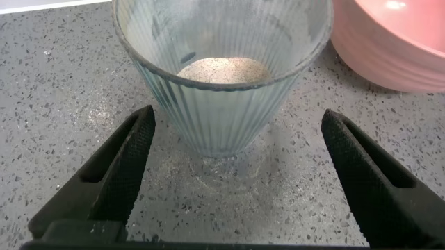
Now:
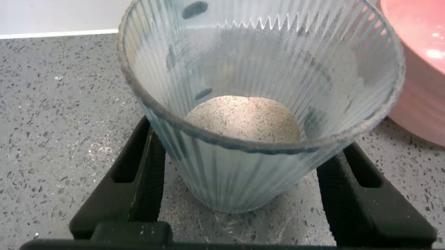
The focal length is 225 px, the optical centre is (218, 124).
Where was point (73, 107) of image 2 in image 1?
[67, 79]
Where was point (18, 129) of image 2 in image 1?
[21, 103]
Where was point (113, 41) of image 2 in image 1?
[94, 12]
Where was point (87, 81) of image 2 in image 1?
[75, 54]
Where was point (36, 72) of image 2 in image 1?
[24, 48]
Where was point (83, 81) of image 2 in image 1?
[72, 54]
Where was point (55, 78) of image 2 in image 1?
[45, 53]
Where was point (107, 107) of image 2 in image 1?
[99, 77]
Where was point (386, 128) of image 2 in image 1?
[349, 77]
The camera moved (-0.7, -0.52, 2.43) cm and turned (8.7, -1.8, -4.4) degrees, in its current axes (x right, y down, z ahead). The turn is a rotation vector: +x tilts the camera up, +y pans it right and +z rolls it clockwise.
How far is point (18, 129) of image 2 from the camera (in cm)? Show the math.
In image 1: (21, 103)
Lens distortion: small
With the camera's turn undone = (21, 103) rotated by (-8.7, 1.8, 4.4) degrees = (35, 123)
Disparity in x = 35 - 18 = 17 px
Pixels from centre = 35 - 218 = -183 px
Depth = (focal length × move right - pixels from centre × move ahead) / disparity = (225 × (-0.7) - (-183) × 2.43) / 17 = (-157.5 - (-444.69)) / 17 = 287.19 / 17 = 16.9 cm
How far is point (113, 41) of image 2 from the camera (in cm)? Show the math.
In image 1: (94, 12)
Lens distortion: small
With the camera's turn undone = (94, 12) rotated by (-8.7, 1.8, 4.4) degrees = (117, 45)
Disparity in x = 117 - 113 = 4 px, too small to triangulate
Depth by eye ≈ 22.6 cm
